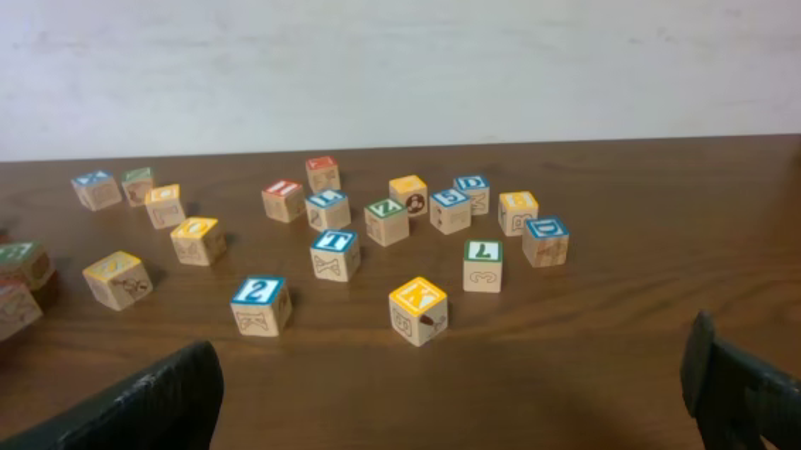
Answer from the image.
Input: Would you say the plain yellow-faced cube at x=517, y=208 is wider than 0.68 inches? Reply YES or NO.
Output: YES
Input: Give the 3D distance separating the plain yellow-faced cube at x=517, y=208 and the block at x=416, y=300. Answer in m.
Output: Approximately 0.150 metres.
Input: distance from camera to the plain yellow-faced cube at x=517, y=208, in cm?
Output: Roughly 42.0 centimetres from the viewpoint.
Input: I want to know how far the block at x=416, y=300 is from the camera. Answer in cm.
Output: It's 31.3 centimetres away.
